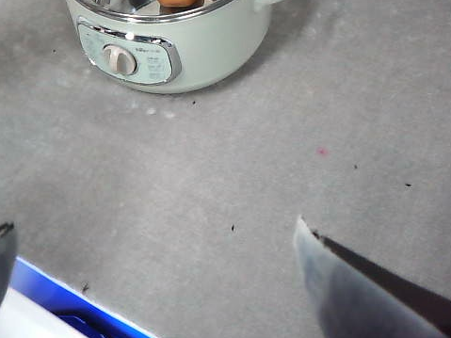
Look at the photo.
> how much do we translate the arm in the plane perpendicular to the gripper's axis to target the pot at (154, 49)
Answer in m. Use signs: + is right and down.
[-0.008, -0.014]
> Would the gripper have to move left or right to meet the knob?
left
